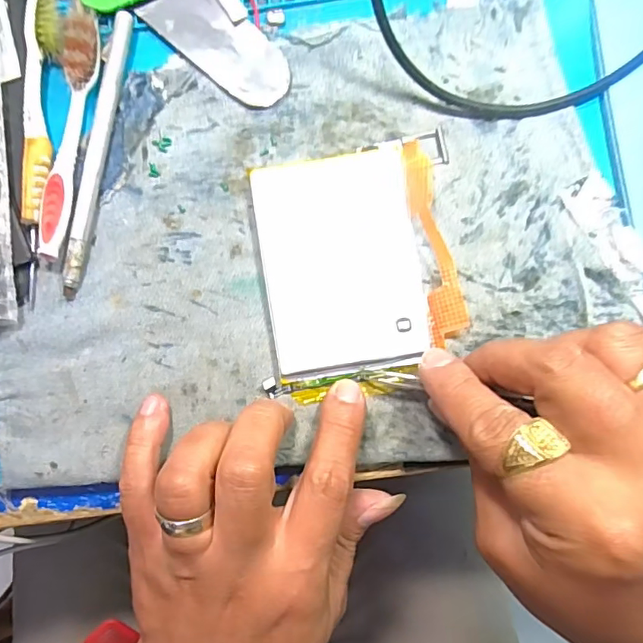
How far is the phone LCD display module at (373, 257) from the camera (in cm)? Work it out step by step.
Edges: (334, 155), (378, 385)
True size across the line of sight ≈ 10.1 cm
Size in the image = √((378 - 334)² + (385 - 155)²) = 234 px
Focal length ≈ 510 px
Distance from the camera = focal length · true size / size in the image = 510 · 10.1 / 234 = 22.0 cm
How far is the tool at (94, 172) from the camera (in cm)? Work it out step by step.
Edges: (127, 10), (69, 299)
True size across the line of sight ≈ 13.0 cm
Size in the image = √((127 - 69)² + (299 - 10)²) = 295 px
Distance from the camera = focal length · true size / size in the image = 510 · 13.0 / 295 = 22.5 cm
